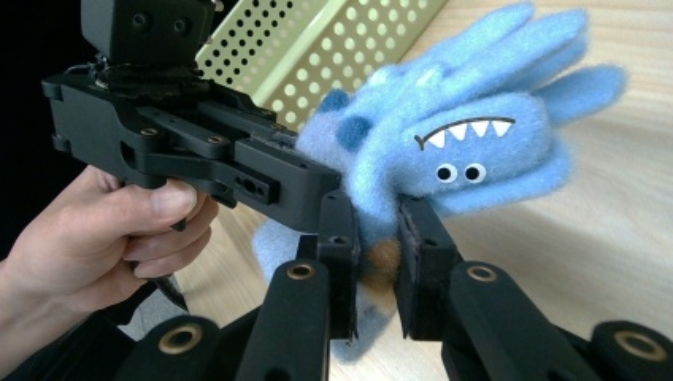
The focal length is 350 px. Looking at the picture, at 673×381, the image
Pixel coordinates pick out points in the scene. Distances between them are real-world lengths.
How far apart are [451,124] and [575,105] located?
0.030m

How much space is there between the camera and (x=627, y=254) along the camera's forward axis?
155mm

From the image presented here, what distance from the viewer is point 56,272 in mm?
165

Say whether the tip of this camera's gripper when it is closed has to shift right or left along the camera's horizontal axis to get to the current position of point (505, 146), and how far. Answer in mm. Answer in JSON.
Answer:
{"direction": "right", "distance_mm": 30}

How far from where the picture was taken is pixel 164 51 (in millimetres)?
169

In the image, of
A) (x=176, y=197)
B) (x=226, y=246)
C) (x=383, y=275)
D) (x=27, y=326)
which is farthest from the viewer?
(x=226, y=246)

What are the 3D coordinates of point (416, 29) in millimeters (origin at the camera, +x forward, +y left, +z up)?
(308, -72, 144)

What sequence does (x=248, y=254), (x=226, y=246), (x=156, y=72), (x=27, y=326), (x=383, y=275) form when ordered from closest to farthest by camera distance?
(x=383, y=275) → (x=156, y=72) → (x=27, y=326) → (x=248, y=254) → (x=226, y=246)

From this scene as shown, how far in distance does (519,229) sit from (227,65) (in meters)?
0.371

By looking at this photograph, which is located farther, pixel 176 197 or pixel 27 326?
pixel 27 326

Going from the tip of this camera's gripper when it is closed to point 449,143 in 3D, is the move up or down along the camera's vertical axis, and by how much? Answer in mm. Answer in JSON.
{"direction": "up", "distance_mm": 18}

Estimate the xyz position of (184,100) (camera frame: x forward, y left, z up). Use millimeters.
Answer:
(165, 72, 43)

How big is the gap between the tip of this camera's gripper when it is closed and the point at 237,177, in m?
0.048

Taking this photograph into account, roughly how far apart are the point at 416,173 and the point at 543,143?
0.095 feet

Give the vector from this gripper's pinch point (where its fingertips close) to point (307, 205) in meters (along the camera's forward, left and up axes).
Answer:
(0.003, 0.018, 0.001)

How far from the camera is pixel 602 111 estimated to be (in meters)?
0.189

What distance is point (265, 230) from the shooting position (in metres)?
0.136

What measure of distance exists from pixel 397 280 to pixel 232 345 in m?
0.043

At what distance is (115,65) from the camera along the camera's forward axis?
15.5cm

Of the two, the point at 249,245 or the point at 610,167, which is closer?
the point at 610,167

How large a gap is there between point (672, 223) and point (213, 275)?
0.332 m

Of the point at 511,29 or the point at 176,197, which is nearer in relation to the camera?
the point at 511,29

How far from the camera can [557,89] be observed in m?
0.084

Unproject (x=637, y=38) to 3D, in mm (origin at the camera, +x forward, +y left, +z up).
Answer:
(196, -172, 86)

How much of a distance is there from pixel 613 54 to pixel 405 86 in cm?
18.3

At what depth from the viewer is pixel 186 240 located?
19.1 centimetres

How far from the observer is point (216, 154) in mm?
127
